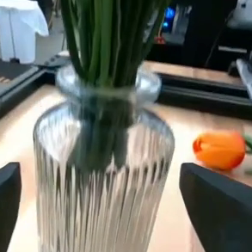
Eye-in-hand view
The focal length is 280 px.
Between the point at <63, 209> and the point at <40, 41>, the one that comes first in depth is the point at <63, 209>.
The ribbed vase at <102, 182> lies at roughly 9.1 cm from the camera.
Between the point at <4, 75> and the ribbed vase at <102, 182>, the distance is 275.2 cm.
From the lens, the point at <34, 215> is about 19.8 cm away.
Looking through the camera, the point at <176, 103> is about 38.7 cm away.
Along the depth axis, the point at <4, 75> lies beyond the point at <73, 76> by 244.9 cm.
Relative to the camera, the point at <14, 249> sits at a depth of 17.2 cm.
